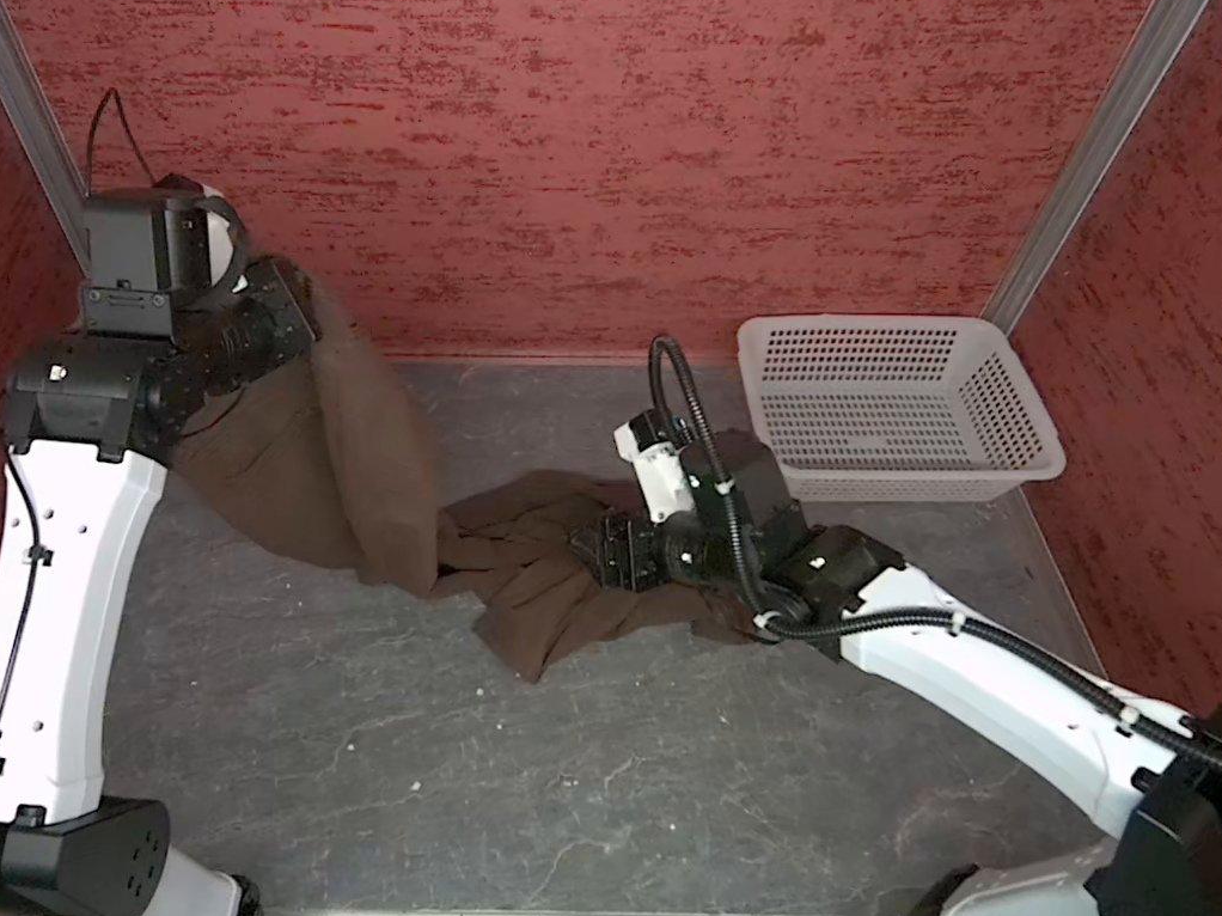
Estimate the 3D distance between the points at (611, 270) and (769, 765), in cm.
62.7
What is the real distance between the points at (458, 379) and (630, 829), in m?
0.625
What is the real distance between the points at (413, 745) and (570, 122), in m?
0.697
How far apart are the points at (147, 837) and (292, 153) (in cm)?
77.7
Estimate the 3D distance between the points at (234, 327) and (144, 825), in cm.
29.8
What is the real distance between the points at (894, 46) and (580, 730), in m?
0.795
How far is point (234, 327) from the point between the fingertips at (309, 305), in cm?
14.9
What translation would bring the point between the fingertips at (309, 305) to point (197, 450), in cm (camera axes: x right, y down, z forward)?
-12.8, 11.9, 9.9
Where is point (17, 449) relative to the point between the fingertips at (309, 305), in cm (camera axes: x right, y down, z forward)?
-8.2, 11.6, -26.8
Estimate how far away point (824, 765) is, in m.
0.880
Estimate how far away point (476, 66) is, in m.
0.929
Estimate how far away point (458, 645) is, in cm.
96.0
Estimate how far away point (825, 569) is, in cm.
58.5
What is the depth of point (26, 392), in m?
0.444
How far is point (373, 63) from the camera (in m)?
0.927
